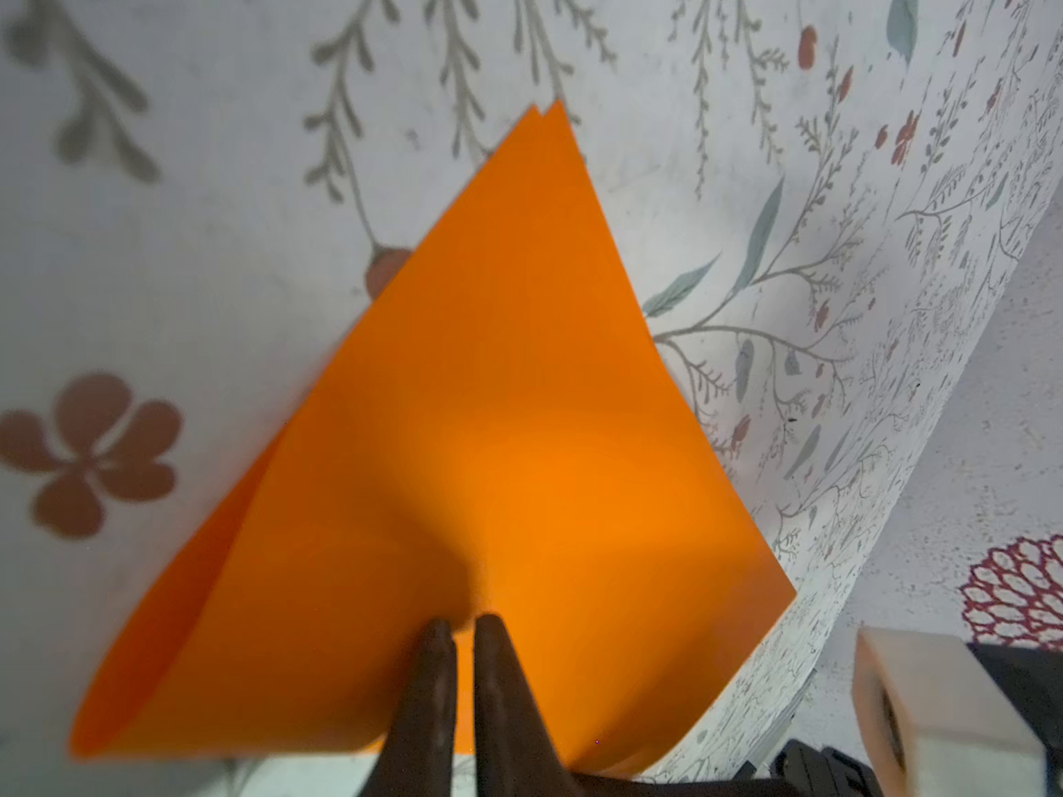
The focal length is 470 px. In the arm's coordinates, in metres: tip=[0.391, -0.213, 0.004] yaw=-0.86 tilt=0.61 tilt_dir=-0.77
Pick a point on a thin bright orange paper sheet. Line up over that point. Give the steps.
Thin bright orange paper sheet: at (492, 468)
Where the gripper would land: (451, 626)
Offset right in the image ~ 0.008 m
Offset up in the image ~ 0.034 m
Image right, in the arm's axes = (cos(yaw), sin(yaw)) = (cos(-0.86), sin(-0.86)) = (0.652, -0.758)
Image up, in the arm's axes = (-sin(yaw), cos(yaw)) = (0.758, 0.652)
Move = offset right * image right + offset up * image up = 0.008 * (0.652, -0.758) + 0.034 * (0.758, 0.652) = (0.031, 0.016) m
Goal = tip + move = (0.391, -0.213) + (0.031, 0.016) = (0.422, -0.197) m
Length of the move = sqrt(0.031**2 + 0.016**2) = 0.035 m
Lined up to begin with (within 0.02 m)? 0.035 >= 0.02, so no
